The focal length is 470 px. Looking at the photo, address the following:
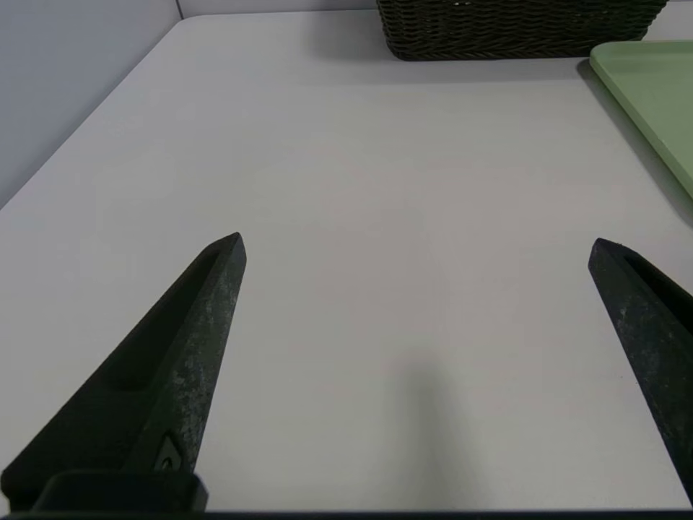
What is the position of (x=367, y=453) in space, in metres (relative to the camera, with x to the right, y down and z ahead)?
(0.008, 0.072, 0.174)

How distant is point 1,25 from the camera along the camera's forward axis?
333 mm

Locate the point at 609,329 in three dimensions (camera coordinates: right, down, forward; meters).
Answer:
(0.119, 0.031, 0.201)

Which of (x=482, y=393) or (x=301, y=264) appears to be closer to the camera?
(x=482, y=393)

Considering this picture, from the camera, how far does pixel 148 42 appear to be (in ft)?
1.679

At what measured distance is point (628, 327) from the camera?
101 millimetres

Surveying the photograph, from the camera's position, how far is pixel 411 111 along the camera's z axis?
36.3cm

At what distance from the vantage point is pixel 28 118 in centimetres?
35.3

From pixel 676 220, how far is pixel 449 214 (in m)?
0.127

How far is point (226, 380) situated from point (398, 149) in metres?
0.198

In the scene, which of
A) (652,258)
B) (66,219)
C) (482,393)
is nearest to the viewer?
(482,393)

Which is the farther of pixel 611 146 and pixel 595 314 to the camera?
pixel 611 146

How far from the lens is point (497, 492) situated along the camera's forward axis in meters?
0.158

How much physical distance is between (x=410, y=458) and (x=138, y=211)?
0.732ft

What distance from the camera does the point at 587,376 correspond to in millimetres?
186

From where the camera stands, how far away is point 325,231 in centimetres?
26.7

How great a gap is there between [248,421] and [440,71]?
34.9 centimetres

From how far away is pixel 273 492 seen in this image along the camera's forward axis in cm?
16.7

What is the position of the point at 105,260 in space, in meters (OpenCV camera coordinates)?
(-0.133, 0.000, 0.267)

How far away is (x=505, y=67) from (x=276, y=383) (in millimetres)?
355

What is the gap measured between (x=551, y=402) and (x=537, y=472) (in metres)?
0.030

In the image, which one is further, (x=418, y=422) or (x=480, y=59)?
(x=480, y=59)

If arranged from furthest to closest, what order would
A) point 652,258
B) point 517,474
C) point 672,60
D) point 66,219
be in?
point 672,60 → point 66,219 → point 652,258 → point 517,474
